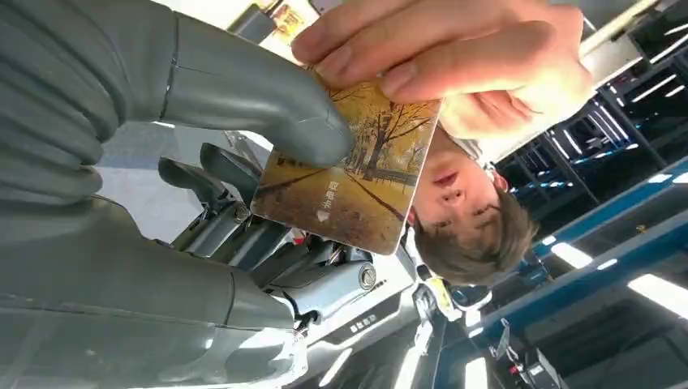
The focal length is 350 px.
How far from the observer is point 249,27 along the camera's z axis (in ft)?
1.55

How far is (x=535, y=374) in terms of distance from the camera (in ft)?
5.95

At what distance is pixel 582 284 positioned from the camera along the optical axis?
3.05 m

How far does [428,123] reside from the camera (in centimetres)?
11.7

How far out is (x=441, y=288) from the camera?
1.99m

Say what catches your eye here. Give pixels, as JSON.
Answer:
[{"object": "yellow autumn-tree picture card", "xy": [350, 174]}]
